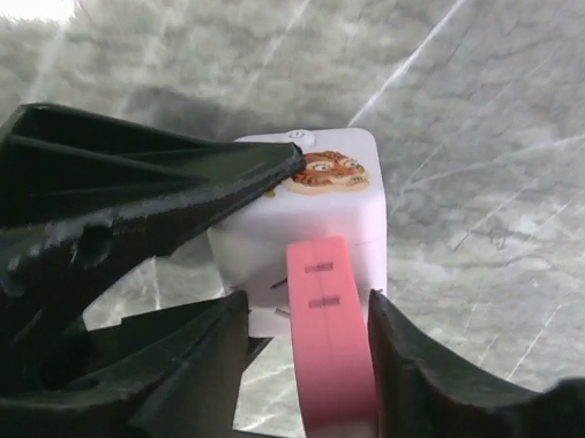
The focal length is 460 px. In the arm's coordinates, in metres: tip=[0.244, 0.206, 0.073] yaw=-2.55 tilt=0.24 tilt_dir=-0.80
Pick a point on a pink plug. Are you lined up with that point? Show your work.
Pink plug: pixel (334, 370)
Spot straight below the gripper: (316, 204)
Offset right in the image ≈ 0.011 m
Offset up in the image ≈ 0.016 m (measured parallel to the ground, though from here the point appears below the landing spot)
Image right, in the arm's axes = (cos(yaw), sin(yaw)) = (cos(-2.55), sin(-2.55)) = (-0.830, -0.558)
Image up, in the arm's axes = (-sin(yaw), cos(yaw)) = (0.558, -0.830)
Move = offset right × image right + offset up × image up = 0.011 × (-0.830, -0.558) + 0.016 × (0.558, -0.830) = (0.000, -0.019) m
Goal = tip + move = (0.244, 0.206) + (0.000, -0.019) = (0.244, 0.187) m
Distance to move = √(0.000² + (-0.019)²) = 0.019 m
Lined up (within 0.02 m)? 0.019 < 0.02, so yes
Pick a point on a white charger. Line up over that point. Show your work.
White charger: pixel (334, 197)
Spot straight below the gripper: (316, 204)
Offset right in the image ≈ 0.009 m
Offset up in the image ≈ 0.035 m
Image right, in the arm's axes = (cos(yaw), sin(yaw)) = (cos(-2.55), sin(-2.55)) = (-0.830, -0.558)
Image up, in the arm's axes = (-sin(yaw), cos(yaw)) = (0.558, -0.830)
Move = offset right × image right + offset up × image up = 0.009 × (-0.830, -0.558) + 0.035 × (0.558, -0.830) = (0.012, -0.034) m
Goal = tip + move = (0.244, 0.206) + (0.012, -0.034) = (0.256, 0.172) m
Distance to move = √(0.012² + (-0.034)²) = 0.036 m
Lined up to begin with (within 0.02 m)? 0.036 ≥ 0.02, so no
